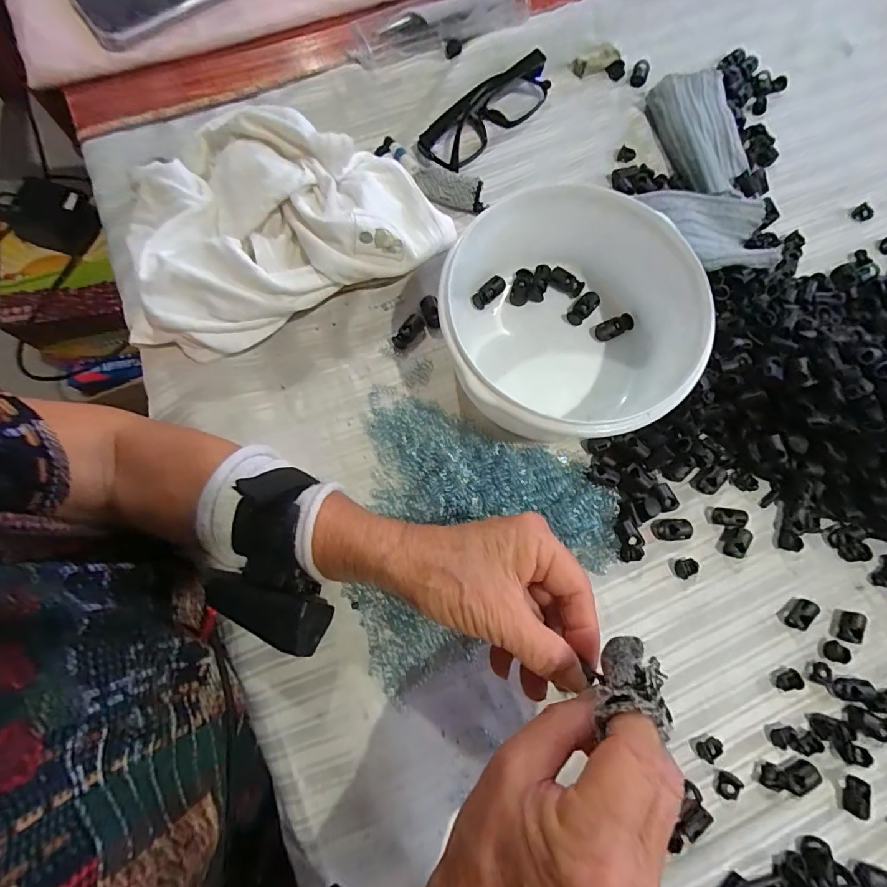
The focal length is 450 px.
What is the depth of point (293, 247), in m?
0.300
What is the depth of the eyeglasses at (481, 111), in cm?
38.7
